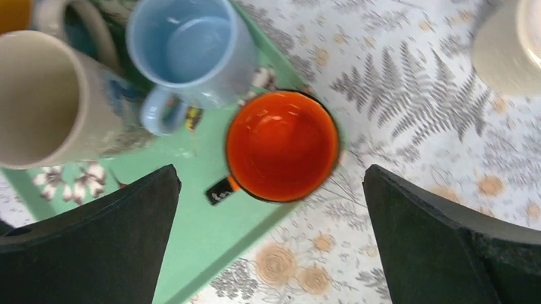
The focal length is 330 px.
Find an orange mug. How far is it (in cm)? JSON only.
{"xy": [283, 135], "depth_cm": 32.9}
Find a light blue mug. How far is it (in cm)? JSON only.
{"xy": [192, 50], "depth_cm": 34.2}
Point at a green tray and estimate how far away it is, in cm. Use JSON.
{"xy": [216, 232], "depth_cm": 33.5}
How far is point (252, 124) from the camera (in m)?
0.306
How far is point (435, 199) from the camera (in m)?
0.099
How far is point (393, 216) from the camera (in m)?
0.113
